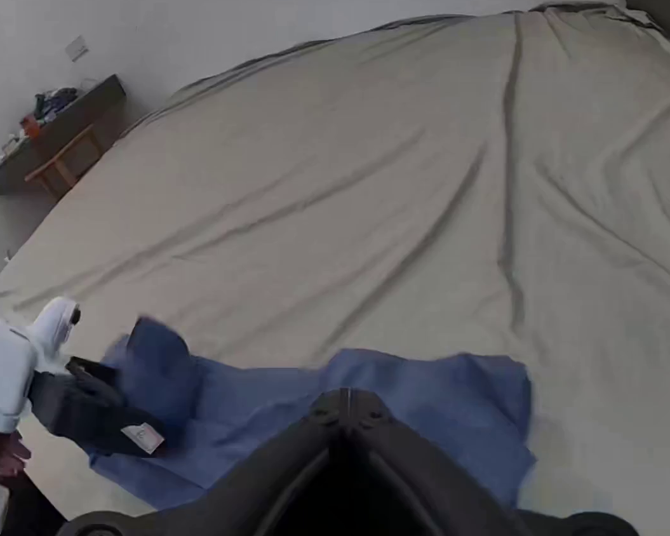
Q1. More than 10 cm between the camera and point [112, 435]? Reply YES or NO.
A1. YES

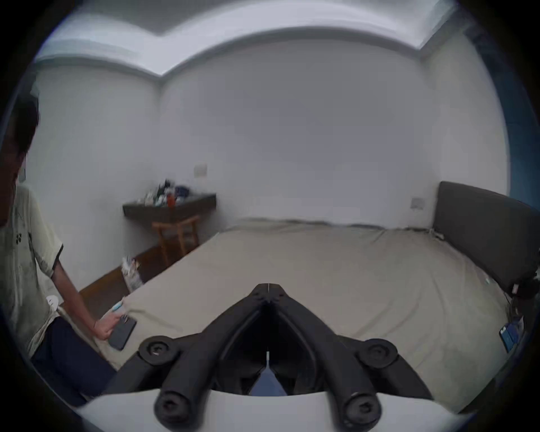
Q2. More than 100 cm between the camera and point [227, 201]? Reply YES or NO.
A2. YES

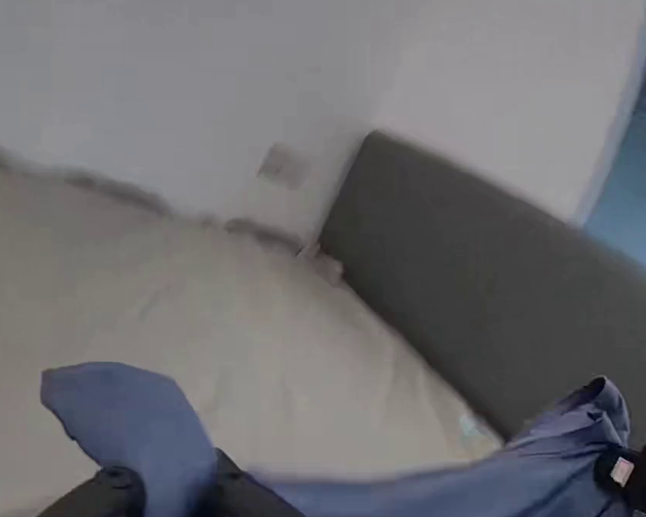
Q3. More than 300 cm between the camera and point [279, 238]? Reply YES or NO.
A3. NO

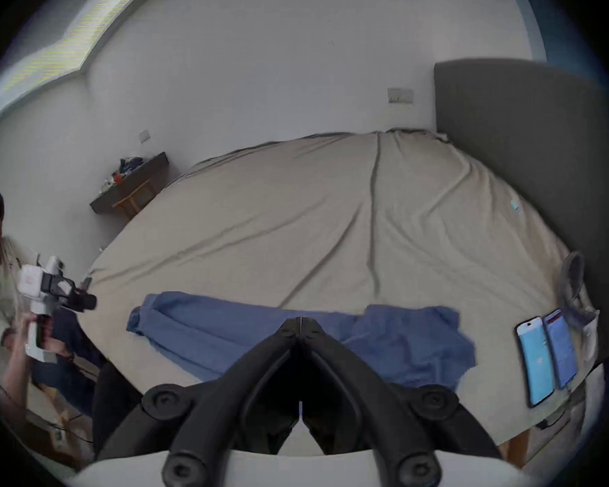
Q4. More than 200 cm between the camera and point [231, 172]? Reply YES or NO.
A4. NO

